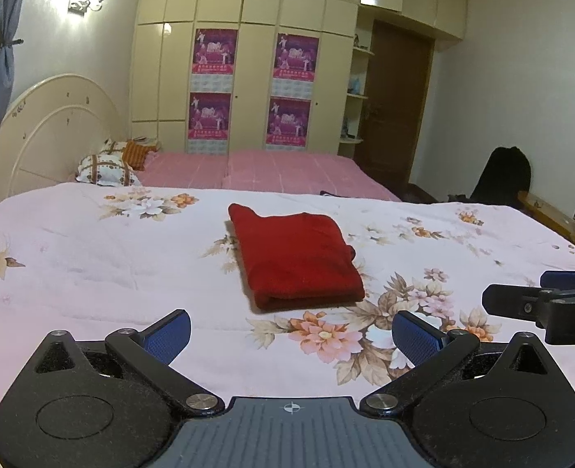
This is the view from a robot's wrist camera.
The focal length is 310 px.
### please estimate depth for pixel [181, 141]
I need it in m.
2.71

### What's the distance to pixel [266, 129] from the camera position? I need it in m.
2.81

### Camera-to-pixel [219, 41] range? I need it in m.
2.32

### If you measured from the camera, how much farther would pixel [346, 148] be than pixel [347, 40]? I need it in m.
0.92

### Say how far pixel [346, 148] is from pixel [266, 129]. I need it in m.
1.05

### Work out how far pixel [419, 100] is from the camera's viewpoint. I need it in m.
3.30

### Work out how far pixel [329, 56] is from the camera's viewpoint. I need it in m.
2.55

